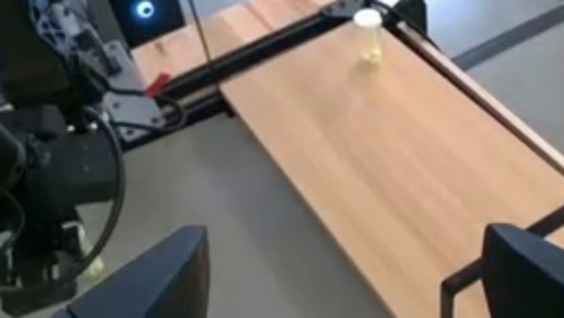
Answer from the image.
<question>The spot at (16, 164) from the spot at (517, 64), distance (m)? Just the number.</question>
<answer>1.720</answer>
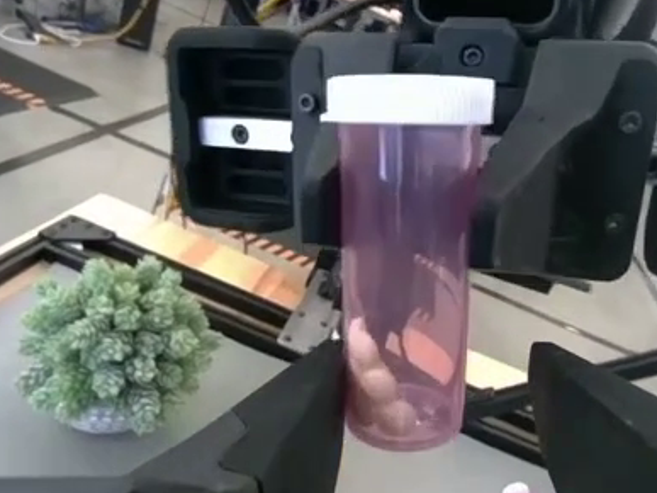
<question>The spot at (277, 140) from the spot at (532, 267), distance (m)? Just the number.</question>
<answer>0.098</answer>
